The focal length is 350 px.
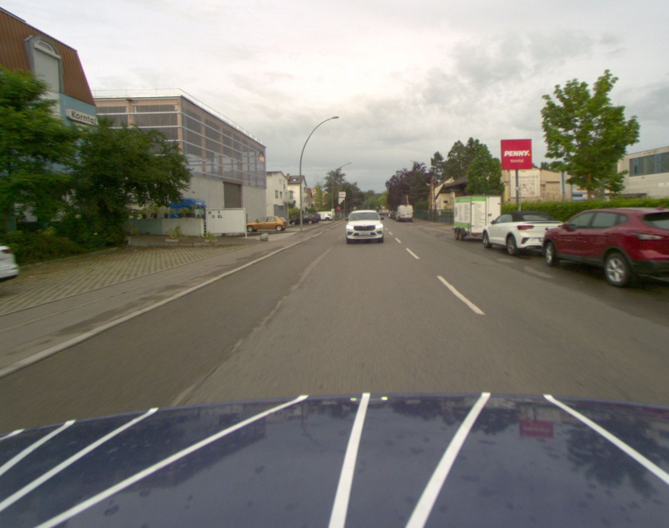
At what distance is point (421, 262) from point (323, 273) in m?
3.25

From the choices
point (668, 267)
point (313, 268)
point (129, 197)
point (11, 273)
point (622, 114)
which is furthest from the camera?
point (129, 197)

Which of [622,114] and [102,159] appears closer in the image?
[622,114]

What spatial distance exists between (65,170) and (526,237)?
19430 millimetres

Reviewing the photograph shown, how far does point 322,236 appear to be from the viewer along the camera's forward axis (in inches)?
1022

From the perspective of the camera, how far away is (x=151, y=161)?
17457 mm

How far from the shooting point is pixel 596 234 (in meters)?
7.30

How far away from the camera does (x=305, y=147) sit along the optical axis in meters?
30.1

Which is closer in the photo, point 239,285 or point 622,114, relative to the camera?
point 239,285

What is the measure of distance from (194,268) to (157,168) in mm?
8687

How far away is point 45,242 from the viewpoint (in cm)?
1492

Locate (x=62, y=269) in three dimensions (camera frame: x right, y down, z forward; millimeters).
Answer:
(-9520, 82, 13661)

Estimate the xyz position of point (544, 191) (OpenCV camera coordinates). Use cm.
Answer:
(2588, -882, 4037)

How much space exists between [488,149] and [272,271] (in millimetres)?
30812

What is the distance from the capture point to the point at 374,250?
14905 mm

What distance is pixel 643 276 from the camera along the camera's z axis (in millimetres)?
6036

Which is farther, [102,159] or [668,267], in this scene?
[102,159]

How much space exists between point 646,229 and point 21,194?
61.1ft

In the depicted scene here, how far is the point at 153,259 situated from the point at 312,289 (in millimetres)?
9534

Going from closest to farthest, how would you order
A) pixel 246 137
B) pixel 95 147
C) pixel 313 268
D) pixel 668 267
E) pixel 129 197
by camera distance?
pixel 668 267
pixel 313 268
pixel 95 147
pixel 129 197
pixel 246 137

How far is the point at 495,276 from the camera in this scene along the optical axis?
8.62 m

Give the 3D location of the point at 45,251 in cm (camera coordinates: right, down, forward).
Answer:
(-1096, -60, 1477)

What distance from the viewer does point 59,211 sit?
1467cm
